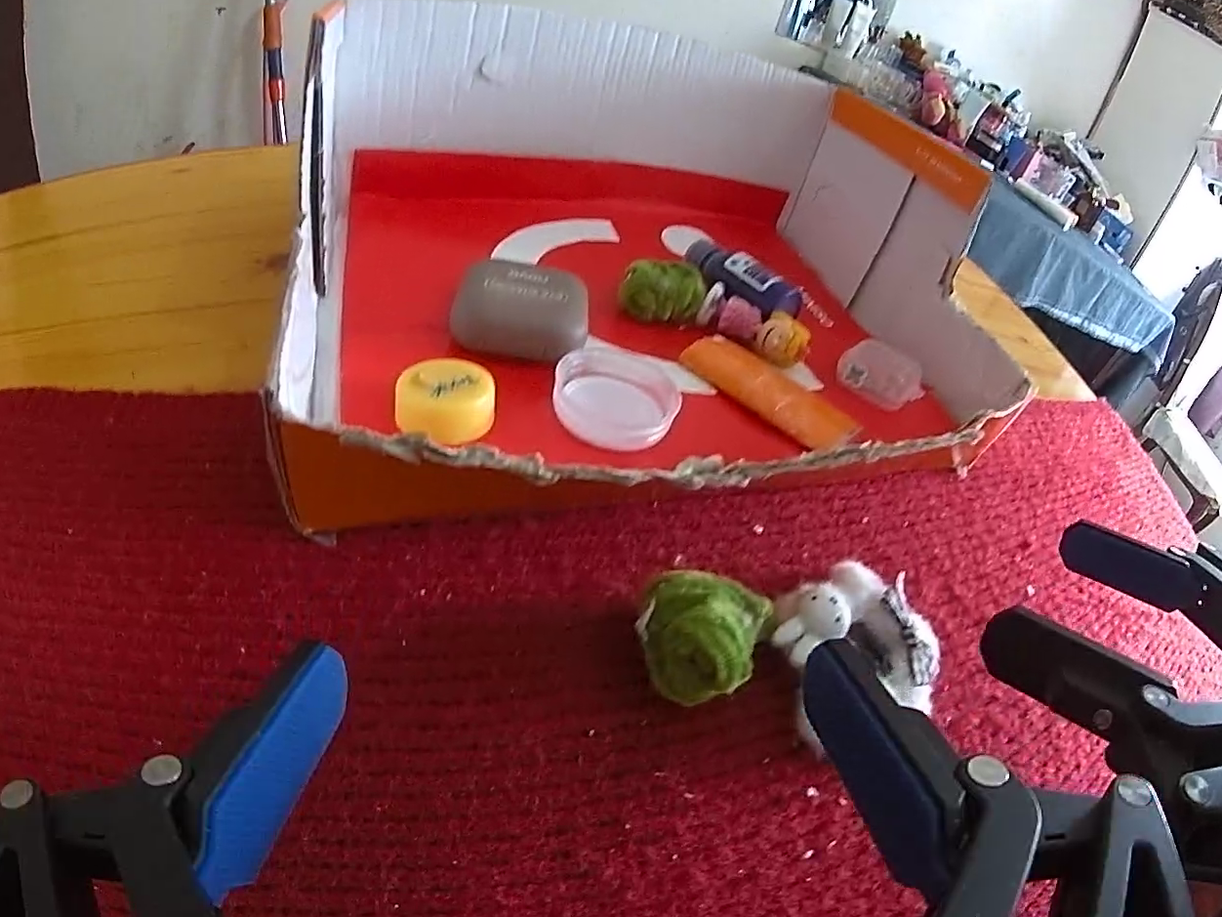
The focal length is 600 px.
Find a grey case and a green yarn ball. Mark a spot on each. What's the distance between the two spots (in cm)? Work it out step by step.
Grey case: pixel (519, 311), depth ≈ 20.1 cm
Green yarn ball: pixel (700, 638), depth ≈ 13.0 cm
Gap across the image ≈ 10.5 cm
Depth gap = 20.1 − 13.0 = 7.1 cm
Distance = √(gap across the image² + depth gap²) = √(10.5² + 7.1²) = 12.7 cm
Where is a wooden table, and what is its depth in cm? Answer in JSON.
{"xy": [85, 291], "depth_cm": 20.2}
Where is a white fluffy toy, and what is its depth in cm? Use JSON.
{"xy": [856, 623], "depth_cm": 15.8}
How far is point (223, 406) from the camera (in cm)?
17.4
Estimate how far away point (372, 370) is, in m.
0.192
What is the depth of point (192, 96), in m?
0.903
